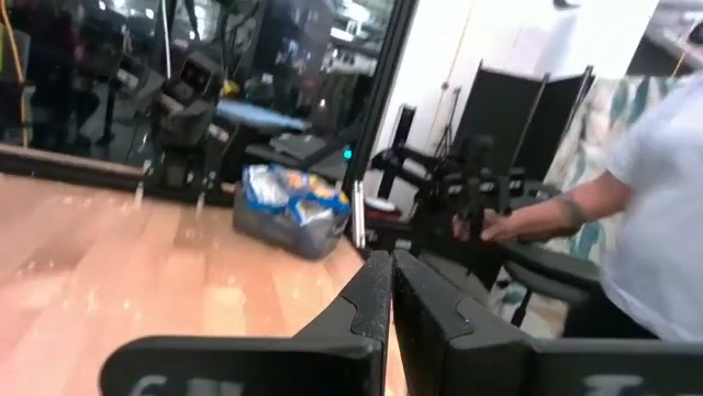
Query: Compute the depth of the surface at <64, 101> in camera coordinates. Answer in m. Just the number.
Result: 2.69
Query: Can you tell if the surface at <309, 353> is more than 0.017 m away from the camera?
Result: Yes
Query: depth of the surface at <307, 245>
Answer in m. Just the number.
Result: 0.60
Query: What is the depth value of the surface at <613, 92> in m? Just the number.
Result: 2.15
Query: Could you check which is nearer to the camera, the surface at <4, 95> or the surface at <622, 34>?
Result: surface at <4, 95>
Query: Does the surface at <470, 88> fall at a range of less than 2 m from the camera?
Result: No
